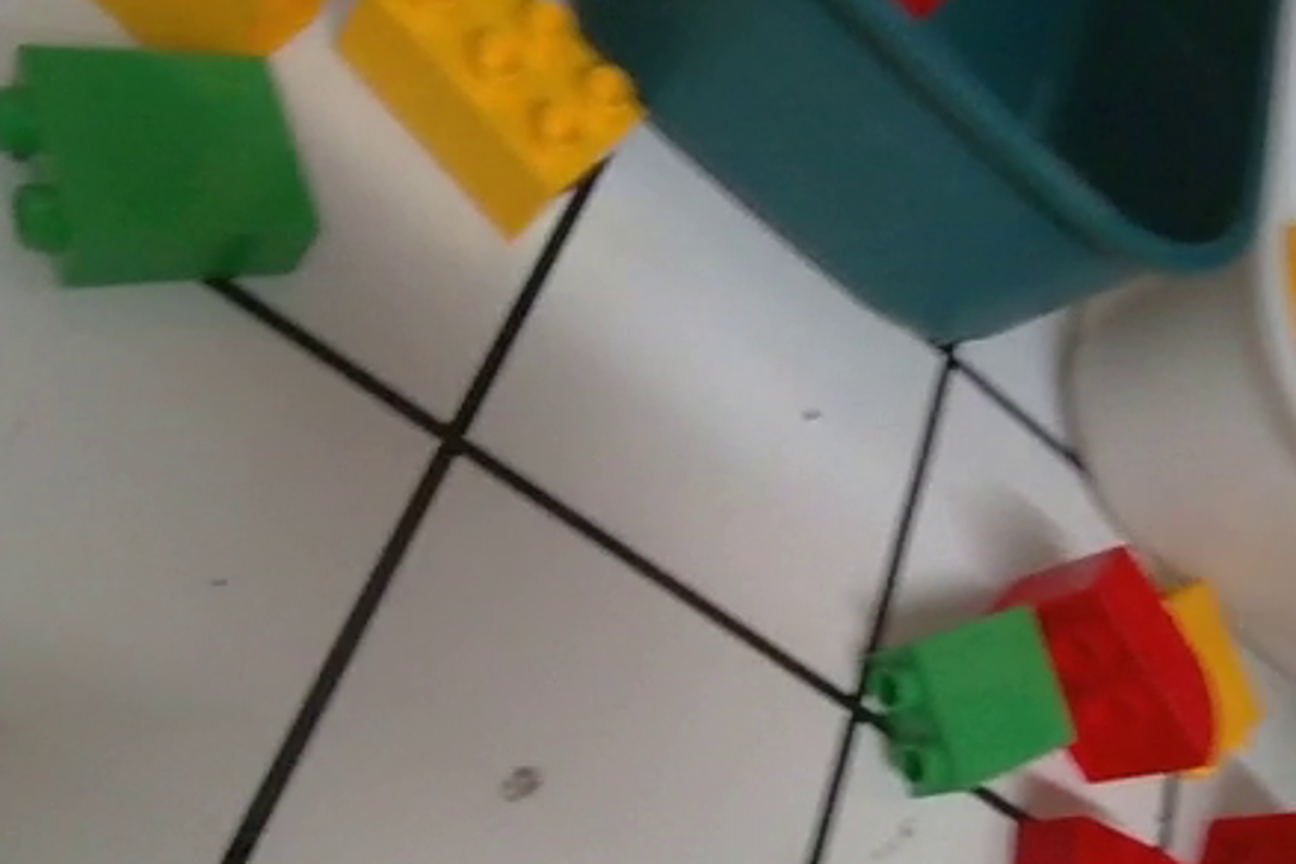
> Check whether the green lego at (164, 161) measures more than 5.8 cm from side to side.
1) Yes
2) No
2
